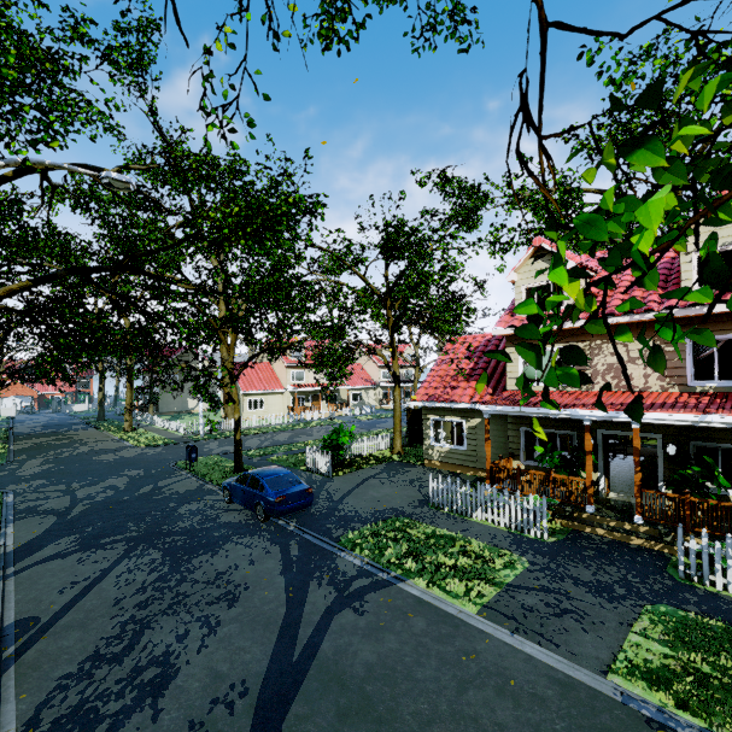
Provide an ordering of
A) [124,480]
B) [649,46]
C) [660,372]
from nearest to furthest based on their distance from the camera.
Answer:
[660,372]
[649,46]
[124,480]

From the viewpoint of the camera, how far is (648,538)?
33.3 ft

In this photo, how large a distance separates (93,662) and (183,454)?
1997 centimetres

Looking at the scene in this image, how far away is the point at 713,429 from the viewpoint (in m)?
11.0

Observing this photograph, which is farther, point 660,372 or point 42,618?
point 42,618

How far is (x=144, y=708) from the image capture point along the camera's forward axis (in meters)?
5.52

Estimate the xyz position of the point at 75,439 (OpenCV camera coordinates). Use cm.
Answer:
(-2499, 637, 3249)

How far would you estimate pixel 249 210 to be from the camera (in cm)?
936

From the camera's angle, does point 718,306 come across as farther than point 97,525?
No

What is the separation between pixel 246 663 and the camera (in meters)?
6.38

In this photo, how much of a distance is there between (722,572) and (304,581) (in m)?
9.56

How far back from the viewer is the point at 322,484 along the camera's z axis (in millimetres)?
16834

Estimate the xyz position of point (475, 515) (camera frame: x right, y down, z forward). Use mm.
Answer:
(3520, 4843, 12441)

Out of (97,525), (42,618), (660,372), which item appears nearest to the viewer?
(660,372)

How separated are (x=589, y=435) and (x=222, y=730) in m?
11.1

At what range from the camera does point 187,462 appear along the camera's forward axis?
22.1m

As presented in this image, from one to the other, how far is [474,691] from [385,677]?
4.48ft

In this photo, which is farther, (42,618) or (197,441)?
(197,441)

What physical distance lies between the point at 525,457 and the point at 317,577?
938 cm

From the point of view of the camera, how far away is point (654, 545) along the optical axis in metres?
10.00

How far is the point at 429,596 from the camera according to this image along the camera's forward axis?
837 centimetres

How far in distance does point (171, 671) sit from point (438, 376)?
15.7 metres

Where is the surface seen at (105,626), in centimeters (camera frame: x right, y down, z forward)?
(-514, 515, 741)
